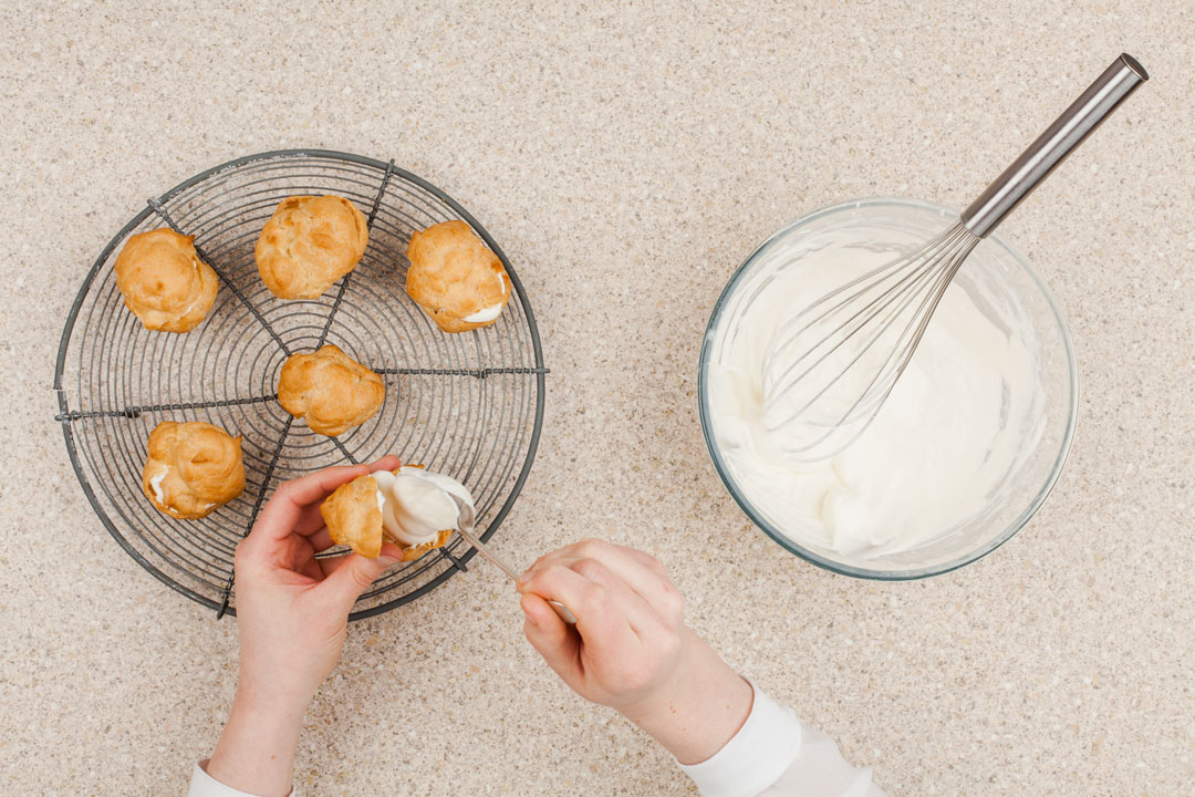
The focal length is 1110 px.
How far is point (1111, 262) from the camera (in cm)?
68.5
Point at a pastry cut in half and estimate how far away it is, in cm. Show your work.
Pixel: (394, 511)
Edge pixels: (324, 520), (473, 501)
Span in the image = √((473 - 324)² + (520 - 501)²) = 150 px
True span ≈ 7.7 cm
Depth = focal length × true span / span in the image = 1110 × 7.7 / 150 = 57.0 cm
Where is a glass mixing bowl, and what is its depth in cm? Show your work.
Pixel: (1003, 310)
Edge pixels: (845, 202), (996, 546)
Span in the image = √((996 - 845)² + (546 - 202)²) = 376 px
True span ≈ 20.9 cm
Depth = focal length × true span / span in the image = 1110 × 20.9 / 376 = 61.7 cm
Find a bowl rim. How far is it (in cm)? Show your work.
Pixel: (787, 540)
Edge pixels: (715, 311), (1048, 494)
Span in the image = √((1048 - 715)² + (494 - 311)²) = 380 px
True span ≈ 20.6 cm
Depth = focal length × true span / span in the image = 1110 × 20.6 / 380 = 60.2 cm
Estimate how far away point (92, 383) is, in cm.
66.5
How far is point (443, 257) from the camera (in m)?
0.614
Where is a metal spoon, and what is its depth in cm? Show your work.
Pixel: (486, 551)
Edge pixels: (445, 493), (572, 624)
Span in the image = √((572 - 445)² + (624 - 493)²) = 182 px
True span ≈ 10.0 cm
Depth = focal length × true span / span in the image = 1110 × 10.0 / 182 = 61.0 cm
